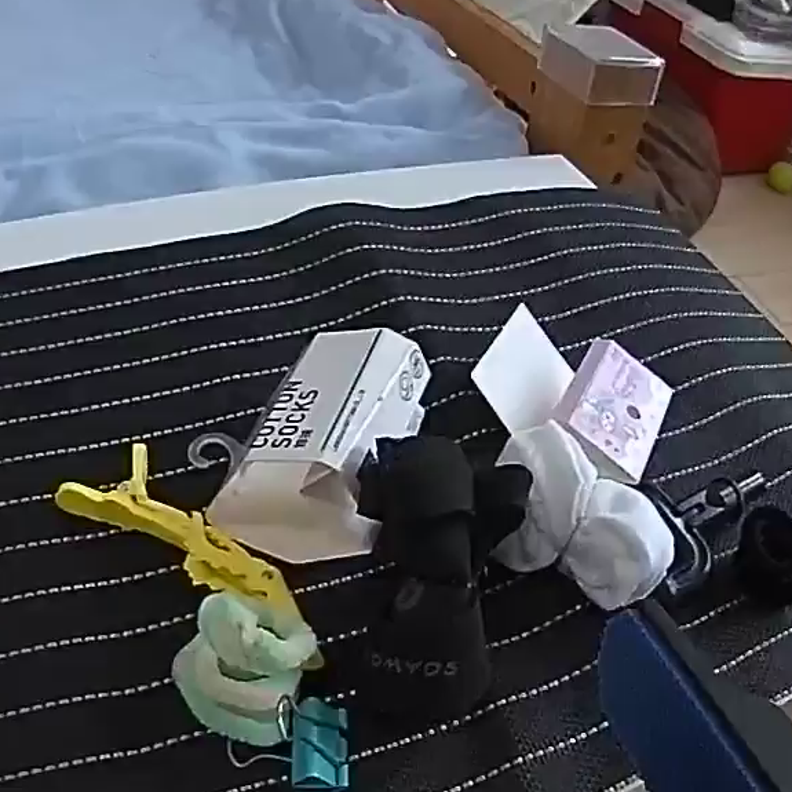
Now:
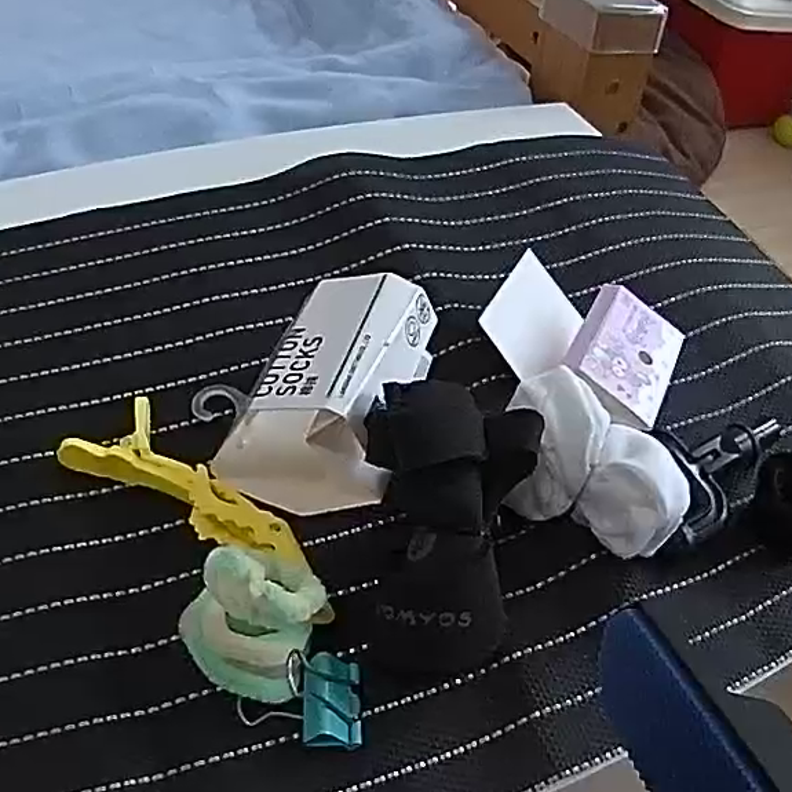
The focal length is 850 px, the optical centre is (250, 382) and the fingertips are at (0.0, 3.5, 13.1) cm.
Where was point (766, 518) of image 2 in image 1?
[749, 570]
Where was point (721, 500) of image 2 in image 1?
[705, 553]
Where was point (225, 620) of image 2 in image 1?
[217, 665]
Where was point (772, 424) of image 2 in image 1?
[757, 478]
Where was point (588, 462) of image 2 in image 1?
[574, 515]
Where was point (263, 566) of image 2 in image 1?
[256, 613]
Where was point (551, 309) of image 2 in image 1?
[543, 363]
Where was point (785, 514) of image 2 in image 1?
[768, 567]
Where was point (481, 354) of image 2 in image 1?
[472, 407]
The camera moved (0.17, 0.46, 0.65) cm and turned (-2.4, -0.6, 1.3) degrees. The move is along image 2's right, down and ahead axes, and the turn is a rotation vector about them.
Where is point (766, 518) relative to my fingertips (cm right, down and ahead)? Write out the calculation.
Same point in image 1: (749, 570)
Lens distortion: too large to triangulate
Depth ≈ 25.6 cm
Right of the camera ≈ 18.1 cm
Down from the camera ≈ 4.8 cm
From the fingertips = (right, down, depth) − fingertips = (18.1, 4.8, 25.6) − (0.0, 3.5, 13.1) = (18.1, 1.3, 12.5) cm
Between the fingers? no
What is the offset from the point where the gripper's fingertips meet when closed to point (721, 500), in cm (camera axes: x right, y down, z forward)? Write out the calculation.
Same point in image 1: (705, 553)
Lens distortion: too large to triangulate
Depth ≈ 26.1 cm
Right of the camera ≈ 16.4 cm
Down from the camera ≈ 4.1 cm
From the fingertips = (right, down, depth) − fingertips = (16.4, 4.1, 26.1) − (0.0, 3.5, 13.1) = (16.4, 0.6, 13.0) cm
Between the fingers? no
